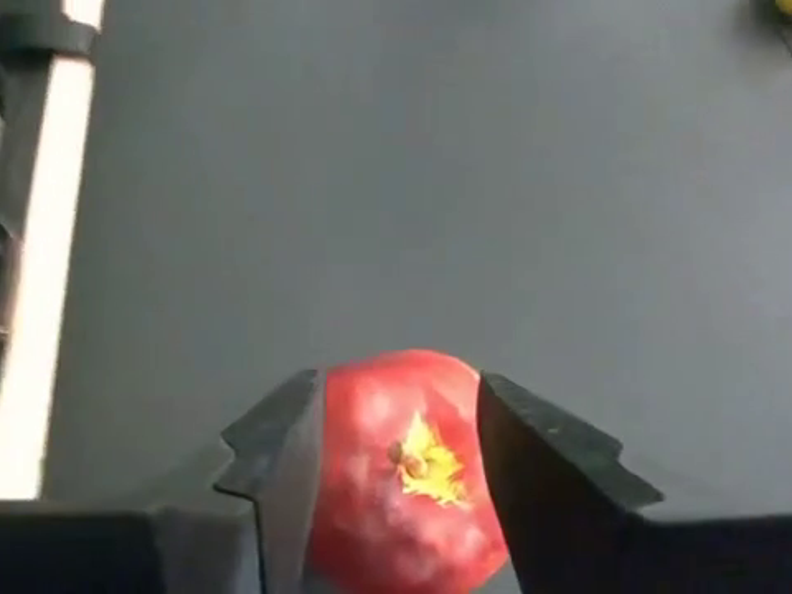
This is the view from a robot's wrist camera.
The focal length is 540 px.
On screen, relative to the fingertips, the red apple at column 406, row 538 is lower.
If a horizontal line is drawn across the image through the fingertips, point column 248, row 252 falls above it.
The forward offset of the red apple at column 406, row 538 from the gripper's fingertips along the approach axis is 0.009 metres.
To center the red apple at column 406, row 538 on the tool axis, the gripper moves 0.002 metres right and 0.047 metres down.
